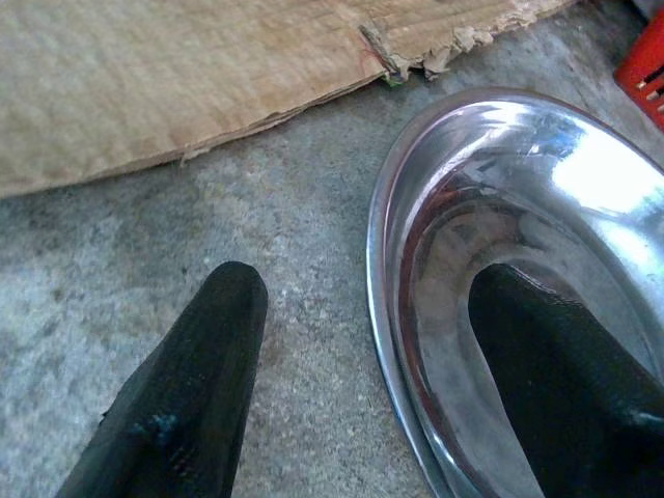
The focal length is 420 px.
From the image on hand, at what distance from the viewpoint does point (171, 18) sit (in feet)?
0.42

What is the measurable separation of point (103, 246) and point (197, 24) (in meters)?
0.08

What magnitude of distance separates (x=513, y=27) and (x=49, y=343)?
0.774ft

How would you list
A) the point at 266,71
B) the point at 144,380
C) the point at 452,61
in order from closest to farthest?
the point at 144,380
the point at 266,71
the point at 452,61

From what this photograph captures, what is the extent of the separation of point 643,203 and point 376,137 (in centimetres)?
11.5

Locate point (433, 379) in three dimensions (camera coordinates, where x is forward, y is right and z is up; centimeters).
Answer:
(12.4, 2.9, -4.0)

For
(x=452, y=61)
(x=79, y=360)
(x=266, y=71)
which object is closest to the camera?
(x=79, y=360)

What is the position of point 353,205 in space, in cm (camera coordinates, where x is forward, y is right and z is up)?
(13.5, 0.6, 1.2)

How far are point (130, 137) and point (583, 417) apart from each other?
0.11 meters

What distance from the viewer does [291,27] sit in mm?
147

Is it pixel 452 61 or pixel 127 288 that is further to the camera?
pixel 452 61

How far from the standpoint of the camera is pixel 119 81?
112 mm

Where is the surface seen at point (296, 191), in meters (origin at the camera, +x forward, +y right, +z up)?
(0.129, -0.011, 0.016)

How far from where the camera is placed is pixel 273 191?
126 mm

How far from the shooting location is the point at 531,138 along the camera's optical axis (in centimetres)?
16.4

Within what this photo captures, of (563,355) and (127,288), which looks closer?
(563,355)

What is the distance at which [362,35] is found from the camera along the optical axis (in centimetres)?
15.9

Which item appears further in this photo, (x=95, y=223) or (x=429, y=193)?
(x=429, y=193)

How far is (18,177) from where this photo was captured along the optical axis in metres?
0.09

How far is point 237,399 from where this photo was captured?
0.265 ft

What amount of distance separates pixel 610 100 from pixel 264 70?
0.20 meters

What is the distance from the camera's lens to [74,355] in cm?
8.9

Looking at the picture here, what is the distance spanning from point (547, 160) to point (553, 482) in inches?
5.29
